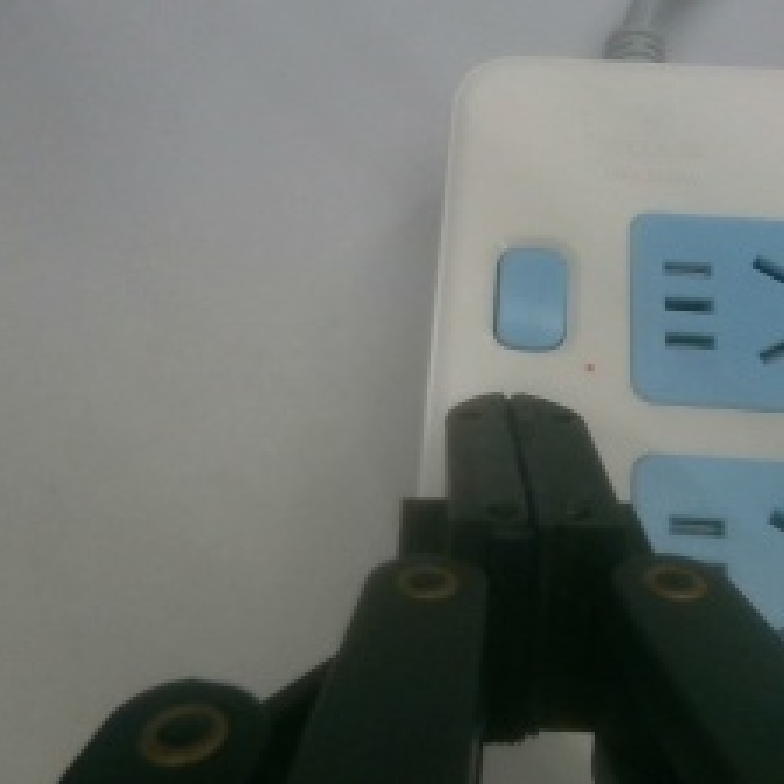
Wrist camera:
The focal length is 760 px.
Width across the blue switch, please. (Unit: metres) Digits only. 0.011
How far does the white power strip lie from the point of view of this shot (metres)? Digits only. 0.133
